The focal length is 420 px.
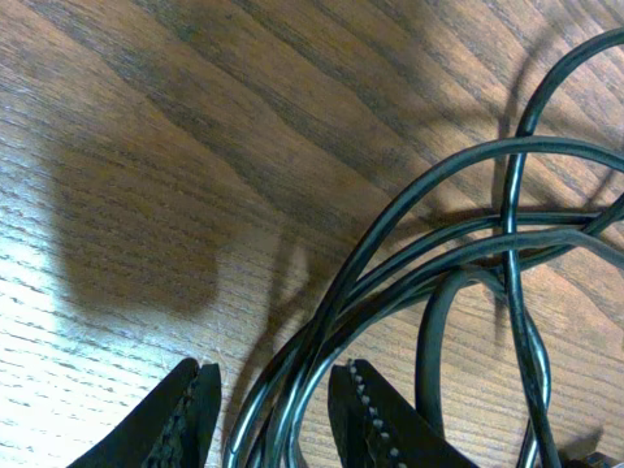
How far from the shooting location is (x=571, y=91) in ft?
0.468

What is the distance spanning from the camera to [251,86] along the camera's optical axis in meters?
0.103

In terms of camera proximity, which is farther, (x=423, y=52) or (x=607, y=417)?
(x=607, y=417)

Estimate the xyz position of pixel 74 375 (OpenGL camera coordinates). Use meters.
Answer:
(-0.059, -0.035, -0.100)

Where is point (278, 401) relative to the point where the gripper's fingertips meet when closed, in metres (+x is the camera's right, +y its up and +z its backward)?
(0.000, -0.010, -0.015)

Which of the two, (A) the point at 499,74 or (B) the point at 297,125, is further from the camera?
(A) the point at 499,74

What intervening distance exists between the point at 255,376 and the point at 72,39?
96mm

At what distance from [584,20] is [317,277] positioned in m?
0.117

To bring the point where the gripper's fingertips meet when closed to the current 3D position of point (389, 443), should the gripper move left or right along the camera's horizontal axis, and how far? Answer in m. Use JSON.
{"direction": "right", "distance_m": 0.020}

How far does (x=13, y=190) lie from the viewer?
0.286ft

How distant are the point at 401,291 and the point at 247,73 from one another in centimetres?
7.0

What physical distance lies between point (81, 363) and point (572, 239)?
153 mm

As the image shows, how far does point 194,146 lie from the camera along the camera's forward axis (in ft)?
0.329

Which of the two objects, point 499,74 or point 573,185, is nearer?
point 499,74

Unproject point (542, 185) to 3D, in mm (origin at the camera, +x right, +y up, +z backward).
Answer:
(76, 16, -147)

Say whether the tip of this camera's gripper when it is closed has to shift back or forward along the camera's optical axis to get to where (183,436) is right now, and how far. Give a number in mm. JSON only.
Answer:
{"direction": "back", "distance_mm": 34}

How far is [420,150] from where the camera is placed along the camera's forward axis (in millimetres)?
125

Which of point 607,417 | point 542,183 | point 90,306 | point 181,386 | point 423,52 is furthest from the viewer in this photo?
point 607,417

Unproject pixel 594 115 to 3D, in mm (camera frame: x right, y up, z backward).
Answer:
(94, 40, -149)

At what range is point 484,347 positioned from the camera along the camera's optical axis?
0.501 ft

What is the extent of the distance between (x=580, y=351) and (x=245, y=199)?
14.9 centimetres

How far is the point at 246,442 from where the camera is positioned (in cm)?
11.5

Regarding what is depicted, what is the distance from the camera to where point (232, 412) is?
0.120 m

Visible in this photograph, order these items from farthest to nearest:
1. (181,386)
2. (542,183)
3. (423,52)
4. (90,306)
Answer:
1. (542,183)
2. (423,52)
3. (90,306)
4. (181,386)

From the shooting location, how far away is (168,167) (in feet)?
0.325

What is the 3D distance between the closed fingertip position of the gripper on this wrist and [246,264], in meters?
0.032

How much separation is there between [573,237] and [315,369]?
3.86 inches
